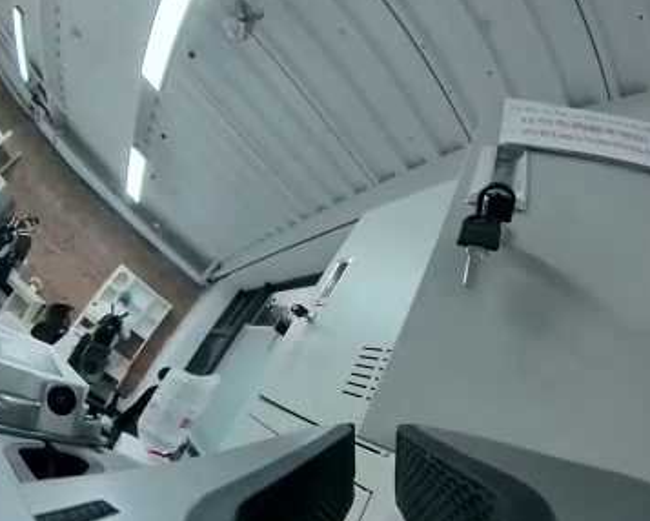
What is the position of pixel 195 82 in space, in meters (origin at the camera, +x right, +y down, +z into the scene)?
(-1.040, -1.378, 1.931)

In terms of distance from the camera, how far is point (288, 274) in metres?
3.098

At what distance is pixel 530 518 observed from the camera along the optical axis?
3.2cm

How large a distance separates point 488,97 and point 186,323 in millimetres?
4500

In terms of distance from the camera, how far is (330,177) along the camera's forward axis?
2042 millimetres

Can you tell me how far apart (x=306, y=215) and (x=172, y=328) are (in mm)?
3301

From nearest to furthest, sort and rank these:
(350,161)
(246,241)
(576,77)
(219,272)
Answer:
1. (576,77)
2. (350,161)
3. (246,241)
4. (219,272)

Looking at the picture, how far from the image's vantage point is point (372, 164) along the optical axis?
5.768 feet

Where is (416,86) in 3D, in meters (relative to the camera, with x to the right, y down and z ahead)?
(0.432, -0.901, 1.241)

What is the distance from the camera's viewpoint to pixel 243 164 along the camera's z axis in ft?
7.987

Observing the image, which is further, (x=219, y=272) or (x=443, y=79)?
(x=219, y=272)

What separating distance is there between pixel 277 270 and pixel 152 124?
209.0cm

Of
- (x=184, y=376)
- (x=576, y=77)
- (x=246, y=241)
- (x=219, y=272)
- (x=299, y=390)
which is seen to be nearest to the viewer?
(x=299, y=390)

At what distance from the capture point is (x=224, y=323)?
3.751m

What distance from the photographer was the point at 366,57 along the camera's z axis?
125.6cm

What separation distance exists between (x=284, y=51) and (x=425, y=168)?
3.539ft

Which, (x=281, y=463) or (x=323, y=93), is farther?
(x=323, y=93)

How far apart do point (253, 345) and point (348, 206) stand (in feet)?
5.555

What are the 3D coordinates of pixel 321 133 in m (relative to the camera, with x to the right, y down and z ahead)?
(-0.041, -0.844, 1.781)

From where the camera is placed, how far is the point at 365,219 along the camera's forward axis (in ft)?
1.909

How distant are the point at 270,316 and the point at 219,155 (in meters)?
1.706

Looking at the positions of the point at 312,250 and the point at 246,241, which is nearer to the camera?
the point at 312,250

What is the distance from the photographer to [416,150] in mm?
1513
